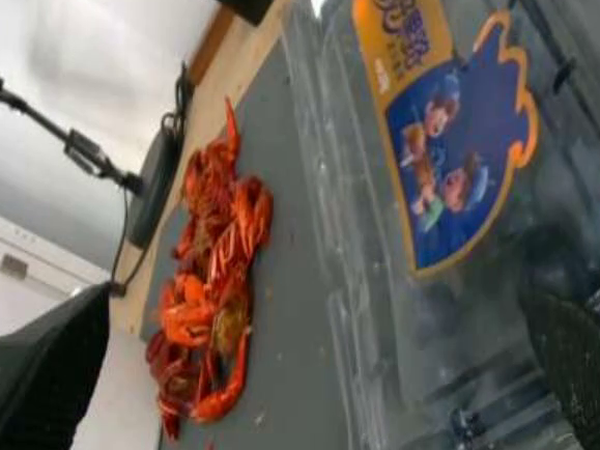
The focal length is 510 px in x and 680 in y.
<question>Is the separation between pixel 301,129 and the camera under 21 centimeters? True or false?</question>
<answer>false</answer>
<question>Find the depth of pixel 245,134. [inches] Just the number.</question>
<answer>18.8</answer>
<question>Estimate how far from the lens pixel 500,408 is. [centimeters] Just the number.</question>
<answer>16.3</answer>
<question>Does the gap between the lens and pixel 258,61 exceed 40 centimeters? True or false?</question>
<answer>true</answer>
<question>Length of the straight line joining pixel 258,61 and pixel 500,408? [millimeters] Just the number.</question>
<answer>422</answer>
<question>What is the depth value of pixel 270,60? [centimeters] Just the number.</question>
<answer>48.7</answer>
